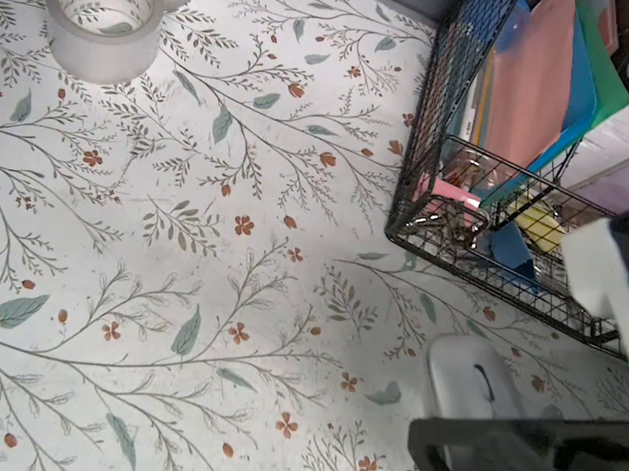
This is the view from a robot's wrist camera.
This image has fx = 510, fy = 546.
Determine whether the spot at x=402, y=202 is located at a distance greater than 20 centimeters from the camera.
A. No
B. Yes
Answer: B
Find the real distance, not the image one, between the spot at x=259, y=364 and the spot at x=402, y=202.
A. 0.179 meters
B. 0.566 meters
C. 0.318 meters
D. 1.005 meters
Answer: A
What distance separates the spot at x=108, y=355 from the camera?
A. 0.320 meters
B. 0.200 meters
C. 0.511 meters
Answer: A
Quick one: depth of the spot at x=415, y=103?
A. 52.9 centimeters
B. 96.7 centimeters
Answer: A
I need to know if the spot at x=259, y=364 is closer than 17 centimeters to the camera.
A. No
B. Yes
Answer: A
